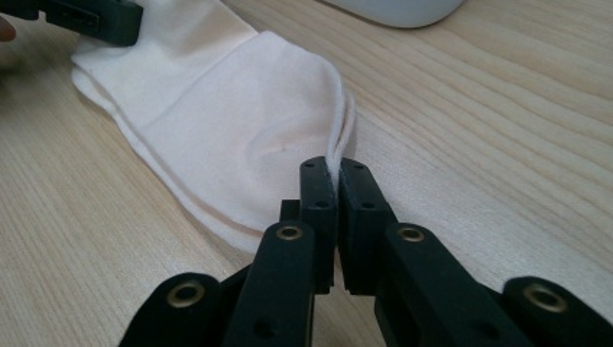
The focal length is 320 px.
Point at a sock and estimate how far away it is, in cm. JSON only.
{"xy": [229, 104], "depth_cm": 13.6}
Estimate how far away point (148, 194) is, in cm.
13.5
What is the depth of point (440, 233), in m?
0.111
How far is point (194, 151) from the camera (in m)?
0.128
